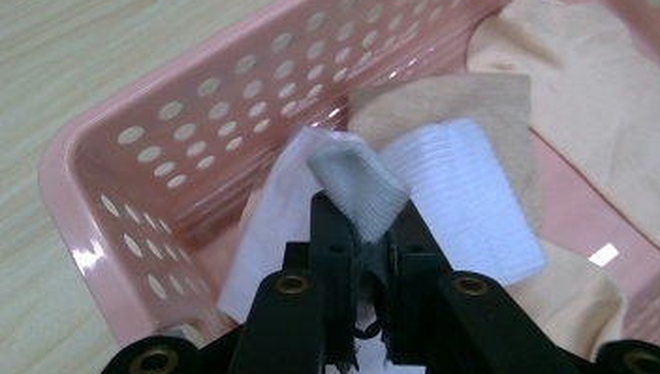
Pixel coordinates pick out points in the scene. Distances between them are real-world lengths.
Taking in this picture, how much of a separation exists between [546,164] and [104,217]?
20.4 cm

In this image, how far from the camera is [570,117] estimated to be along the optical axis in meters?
0.219

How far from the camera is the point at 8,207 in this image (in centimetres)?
19.4

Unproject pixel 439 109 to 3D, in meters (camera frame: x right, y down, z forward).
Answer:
(0.051, -0.036, 0.193)

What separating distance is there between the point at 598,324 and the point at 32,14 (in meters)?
0.327

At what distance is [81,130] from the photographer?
12.0cm

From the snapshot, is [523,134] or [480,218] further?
[523,134]

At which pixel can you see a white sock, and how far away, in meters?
[452, 187], 0.165 meters

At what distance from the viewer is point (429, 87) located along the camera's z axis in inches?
7.87

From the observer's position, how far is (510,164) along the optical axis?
0.182 m

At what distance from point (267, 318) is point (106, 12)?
0.755 ft

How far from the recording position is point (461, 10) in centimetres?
22.3

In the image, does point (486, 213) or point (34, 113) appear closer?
point (486, 213)

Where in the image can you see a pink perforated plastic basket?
(158,98)

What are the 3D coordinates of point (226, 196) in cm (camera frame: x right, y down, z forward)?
(-5.0, 0.5, 19.7)

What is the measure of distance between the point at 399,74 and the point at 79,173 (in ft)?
0.525

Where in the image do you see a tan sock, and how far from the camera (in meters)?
(478, 98), 0.195 meters

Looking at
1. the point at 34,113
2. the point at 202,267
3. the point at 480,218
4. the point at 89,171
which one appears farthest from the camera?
the point at 34,113

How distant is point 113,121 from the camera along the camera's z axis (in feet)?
0.407

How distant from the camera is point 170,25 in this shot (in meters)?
0.226
